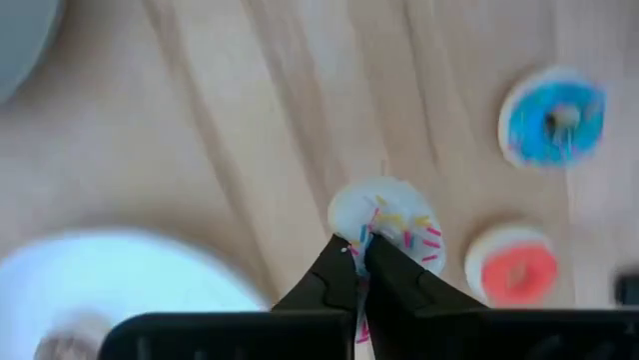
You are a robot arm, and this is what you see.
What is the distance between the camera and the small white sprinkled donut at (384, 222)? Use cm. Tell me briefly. The small white sprinkled donut at (384, 222) appears at a camera distance of 10.1 cm.
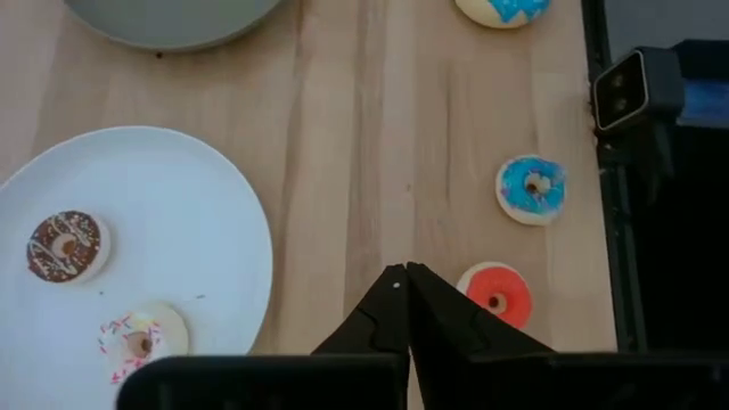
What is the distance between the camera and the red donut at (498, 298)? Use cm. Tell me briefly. The red donut at (498, 298) appears at a camera distance of 24.7 cm.
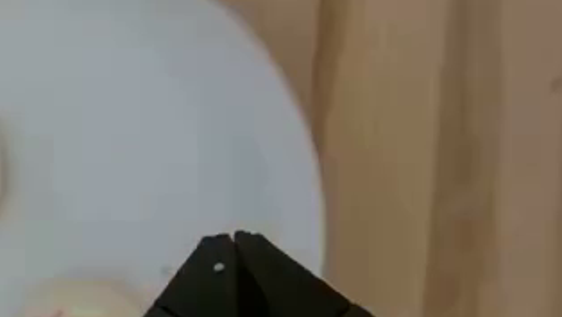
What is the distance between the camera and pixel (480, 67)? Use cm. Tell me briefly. Pixel (480, 67) appears at a camera distance of 23.3 cm.
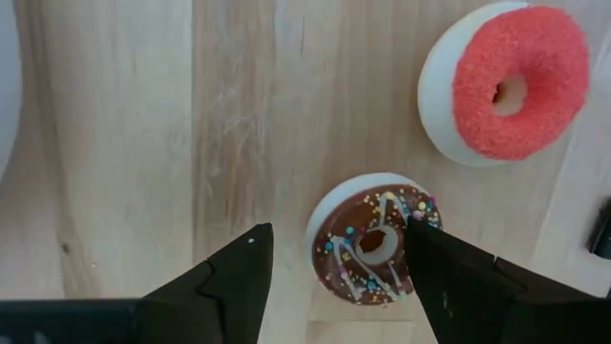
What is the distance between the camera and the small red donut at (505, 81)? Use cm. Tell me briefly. The small red donut at (505, 81) appears at a camera distance of 10.3 cm.
